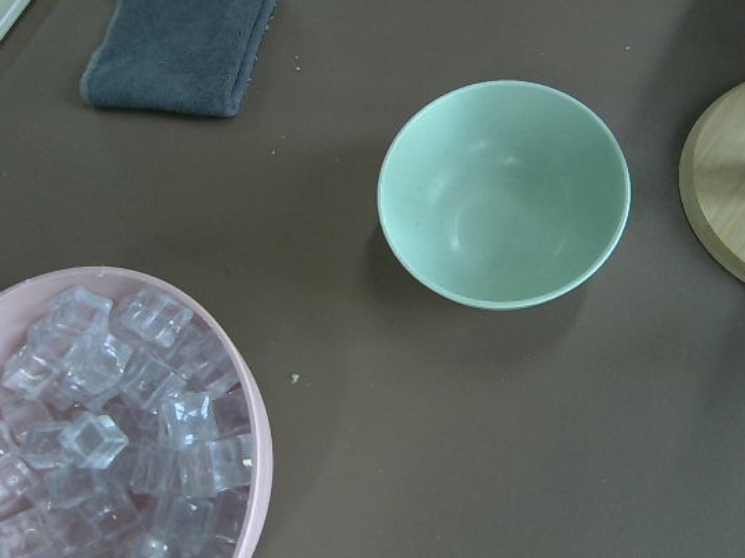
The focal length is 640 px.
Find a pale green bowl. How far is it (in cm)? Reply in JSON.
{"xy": [505, 177], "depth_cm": 39.1}
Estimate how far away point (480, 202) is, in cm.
39.1
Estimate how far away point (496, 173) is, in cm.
39.1
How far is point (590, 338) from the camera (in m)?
0.365
